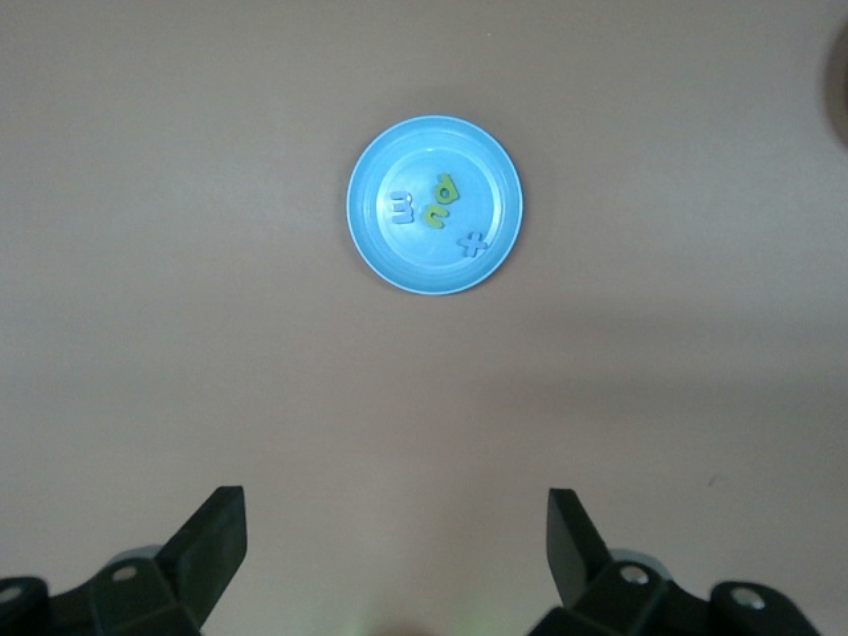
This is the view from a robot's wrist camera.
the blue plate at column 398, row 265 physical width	20 cm
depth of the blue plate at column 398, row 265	61 cm
